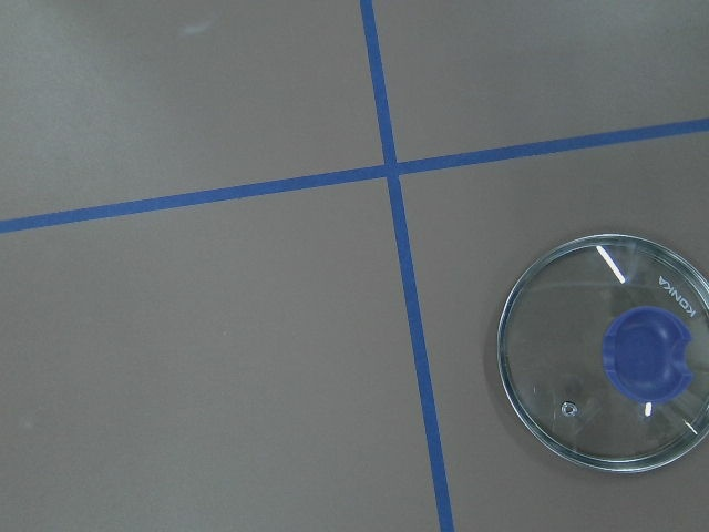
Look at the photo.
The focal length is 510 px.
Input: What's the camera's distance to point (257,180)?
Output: 41.7 cm from the camera.
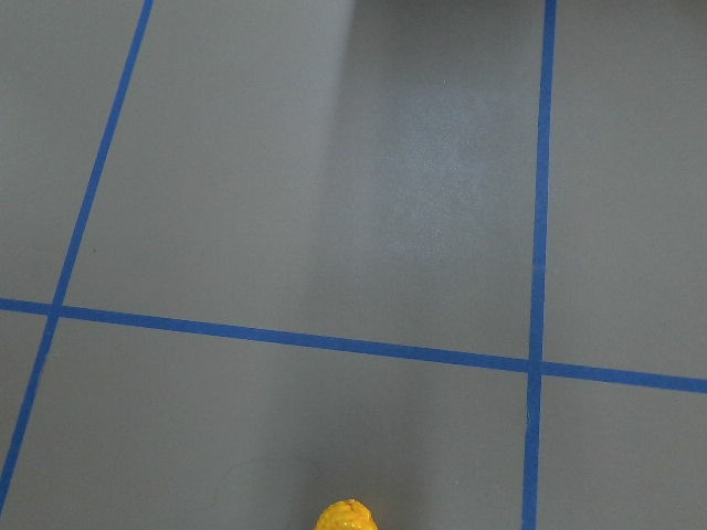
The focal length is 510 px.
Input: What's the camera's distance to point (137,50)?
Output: 50.7 cm from the camera.
